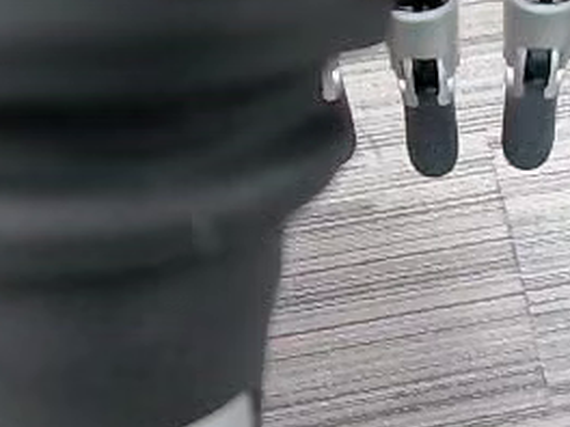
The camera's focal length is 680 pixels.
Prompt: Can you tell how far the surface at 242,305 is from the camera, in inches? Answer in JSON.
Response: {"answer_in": 3}

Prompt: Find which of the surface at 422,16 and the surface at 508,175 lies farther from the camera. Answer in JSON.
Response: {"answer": "surface at 508,175"}

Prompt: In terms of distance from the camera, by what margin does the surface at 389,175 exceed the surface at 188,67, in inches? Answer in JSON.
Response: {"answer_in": 22}

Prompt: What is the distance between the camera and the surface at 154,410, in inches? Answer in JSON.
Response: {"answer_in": 3}

